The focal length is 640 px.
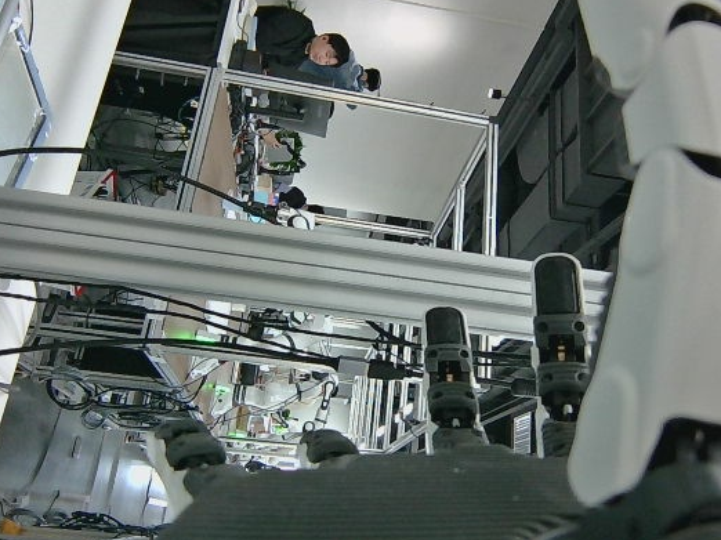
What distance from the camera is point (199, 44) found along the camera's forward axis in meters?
2.745

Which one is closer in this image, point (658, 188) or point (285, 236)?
point (658, 188)

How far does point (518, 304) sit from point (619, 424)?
1.397ft

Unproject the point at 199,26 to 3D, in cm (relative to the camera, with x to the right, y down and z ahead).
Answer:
(-66.7, -101.1, 271.1)

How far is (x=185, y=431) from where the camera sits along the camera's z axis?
0.196 m

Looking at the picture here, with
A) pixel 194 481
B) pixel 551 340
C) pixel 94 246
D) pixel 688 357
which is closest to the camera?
pixel 688 357

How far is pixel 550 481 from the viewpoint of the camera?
10.7 cm

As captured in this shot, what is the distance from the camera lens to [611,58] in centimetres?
11.8

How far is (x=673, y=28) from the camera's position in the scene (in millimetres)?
110

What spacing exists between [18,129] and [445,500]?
34.83 inches

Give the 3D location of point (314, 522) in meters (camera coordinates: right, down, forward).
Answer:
(-0.007, 0.038, 0.096)

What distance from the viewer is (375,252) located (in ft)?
1.666

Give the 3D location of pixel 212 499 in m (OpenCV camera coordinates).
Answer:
(-0.023, 0.036, 0.101)

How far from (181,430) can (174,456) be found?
0.044ft

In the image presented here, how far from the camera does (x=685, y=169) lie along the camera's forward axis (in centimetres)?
9.6

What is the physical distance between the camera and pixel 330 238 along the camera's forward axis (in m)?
0.511

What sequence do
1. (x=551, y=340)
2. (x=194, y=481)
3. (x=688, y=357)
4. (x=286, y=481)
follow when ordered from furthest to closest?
(x=551, y=340) > (x=194, y=481) > (x=286, y=481) > (x=688, y=357)

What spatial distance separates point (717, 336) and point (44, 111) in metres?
0.977

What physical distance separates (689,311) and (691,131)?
1.15 inches

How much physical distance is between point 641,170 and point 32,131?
916 mm

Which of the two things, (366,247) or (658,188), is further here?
(366,247)

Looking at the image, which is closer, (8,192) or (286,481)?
(286,481)

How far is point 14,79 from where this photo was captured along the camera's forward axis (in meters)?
0.814
